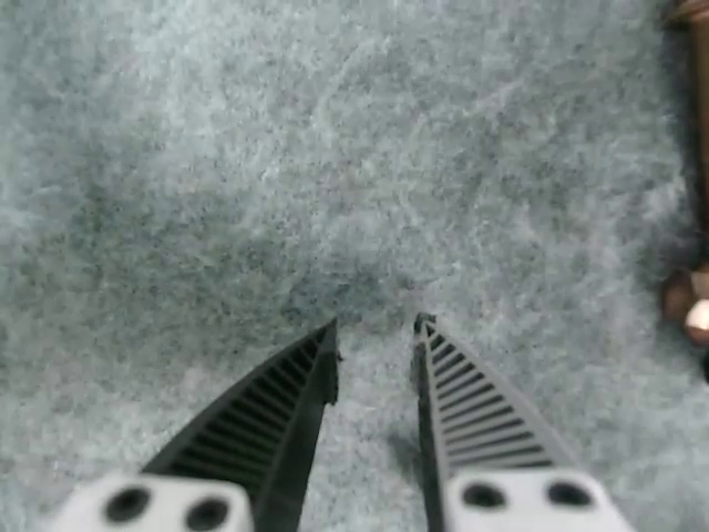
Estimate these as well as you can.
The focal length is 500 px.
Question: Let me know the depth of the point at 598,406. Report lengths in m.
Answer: The camera is 0.136 m from the point at 598,406.

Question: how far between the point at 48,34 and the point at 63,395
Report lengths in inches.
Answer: ~4.2 in

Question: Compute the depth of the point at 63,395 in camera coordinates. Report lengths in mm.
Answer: 149 mm, roughly.

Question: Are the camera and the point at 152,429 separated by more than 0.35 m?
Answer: No

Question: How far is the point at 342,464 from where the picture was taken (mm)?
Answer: It's roughly 142 mm from the lens.

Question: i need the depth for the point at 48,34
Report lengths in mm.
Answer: Around 146 mm.

